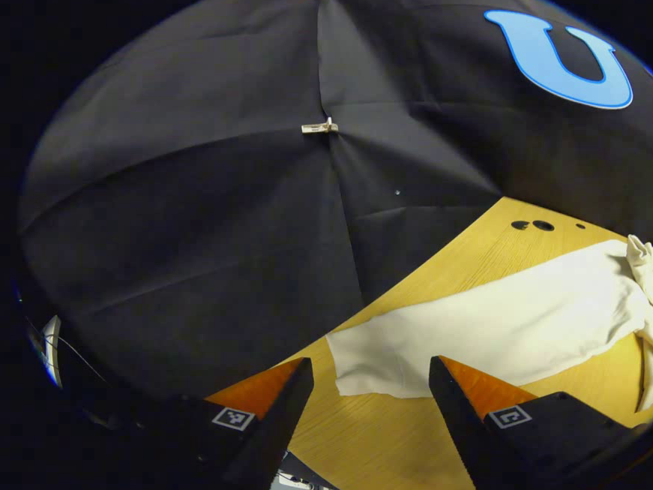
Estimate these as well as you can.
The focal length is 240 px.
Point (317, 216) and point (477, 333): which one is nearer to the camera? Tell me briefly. Going with point (477, 333).
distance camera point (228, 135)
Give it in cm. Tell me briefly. I'd say 46.5 cm.
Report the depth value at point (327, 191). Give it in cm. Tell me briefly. Approximately 63.1 cm.
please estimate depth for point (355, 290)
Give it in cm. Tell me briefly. The depth is 79.3 cm.
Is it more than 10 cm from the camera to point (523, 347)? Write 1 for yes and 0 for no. 1
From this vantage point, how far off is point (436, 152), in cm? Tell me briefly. Around 57.2 cm.
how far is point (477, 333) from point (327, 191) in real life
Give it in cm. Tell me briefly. About 53.3 cm, straight-line.
